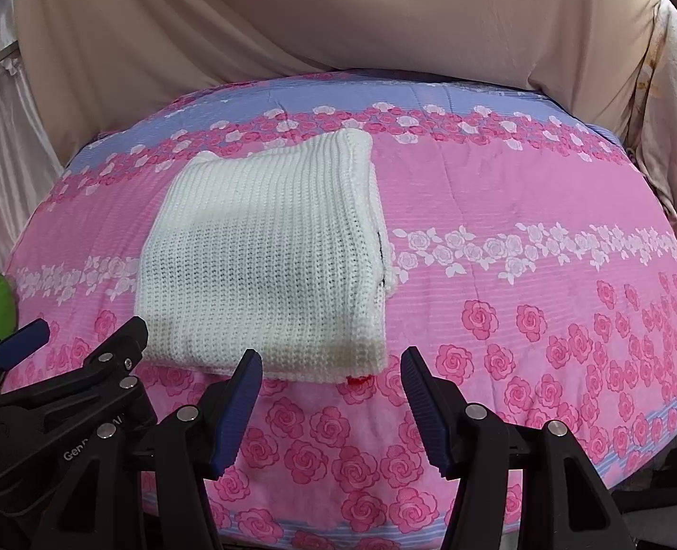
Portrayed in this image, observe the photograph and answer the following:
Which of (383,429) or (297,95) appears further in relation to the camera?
(297,95)

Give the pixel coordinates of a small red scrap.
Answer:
[359, 380]

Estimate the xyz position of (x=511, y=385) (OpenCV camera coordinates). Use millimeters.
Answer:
(150, 93, 209)

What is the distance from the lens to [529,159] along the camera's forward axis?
37.5cm

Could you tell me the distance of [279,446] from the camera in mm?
196

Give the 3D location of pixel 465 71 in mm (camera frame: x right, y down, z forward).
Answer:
(280, -450, 489)

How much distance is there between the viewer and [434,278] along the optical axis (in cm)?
27.1

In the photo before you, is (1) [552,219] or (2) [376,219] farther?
(1) [552,219]

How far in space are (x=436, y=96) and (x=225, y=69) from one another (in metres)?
0.507

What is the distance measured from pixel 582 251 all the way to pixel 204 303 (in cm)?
42.1

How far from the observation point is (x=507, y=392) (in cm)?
20.7

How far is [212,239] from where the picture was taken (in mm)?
227

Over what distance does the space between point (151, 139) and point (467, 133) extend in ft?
1.975

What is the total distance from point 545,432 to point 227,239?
236 mm

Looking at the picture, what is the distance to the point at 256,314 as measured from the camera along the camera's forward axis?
21.1 cm

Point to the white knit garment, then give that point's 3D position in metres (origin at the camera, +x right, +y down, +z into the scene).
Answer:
[263, 272], at (-0.055, -0.002, 0.214)

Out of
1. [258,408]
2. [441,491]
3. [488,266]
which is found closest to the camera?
[441,491]

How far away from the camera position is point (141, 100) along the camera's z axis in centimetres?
55.9

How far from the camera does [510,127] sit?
0.422m
